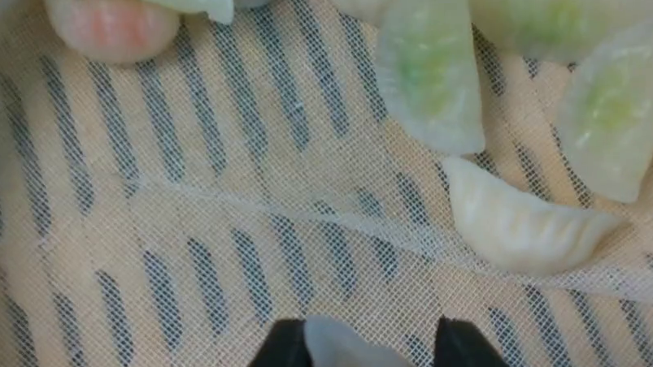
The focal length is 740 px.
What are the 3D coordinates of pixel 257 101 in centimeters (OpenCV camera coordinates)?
(-2.2, -2.6, 23.6)

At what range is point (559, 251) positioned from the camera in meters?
0.214

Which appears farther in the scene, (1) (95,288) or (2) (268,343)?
(1) (95,288)

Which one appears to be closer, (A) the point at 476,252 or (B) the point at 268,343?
(B) the point at 268,343

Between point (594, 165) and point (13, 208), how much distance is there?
0.176 m

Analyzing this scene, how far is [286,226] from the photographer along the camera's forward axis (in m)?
0.228

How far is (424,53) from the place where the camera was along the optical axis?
22.1 centimetres

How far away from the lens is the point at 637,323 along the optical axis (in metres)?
0.231

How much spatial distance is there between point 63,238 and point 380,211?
3.81 inches

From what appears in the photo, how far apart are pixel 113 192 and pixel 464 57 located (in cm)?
11.4

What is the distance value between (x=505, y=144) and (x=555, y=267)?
0.044m

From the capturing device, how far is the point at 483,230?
219mm

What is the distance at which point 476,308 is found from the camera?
0.752ft

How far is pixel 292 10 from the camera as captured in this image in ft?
0.795

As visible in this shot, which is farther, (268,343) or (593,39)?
(593,39)

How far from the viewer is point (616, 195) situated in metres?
0.221

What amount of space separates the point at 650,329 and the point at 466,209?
2.79 inches

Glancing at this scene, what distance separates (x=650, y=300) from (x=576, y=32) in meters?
0.087

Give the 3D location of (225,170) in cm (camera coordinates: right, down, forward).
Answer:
(-3.1, -0.4, 23.0)

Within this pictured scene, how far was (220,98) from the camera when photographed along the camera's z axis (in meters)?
0.235

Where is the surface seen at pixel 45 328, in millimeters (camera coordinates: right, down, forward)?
(-82, 42, 217)
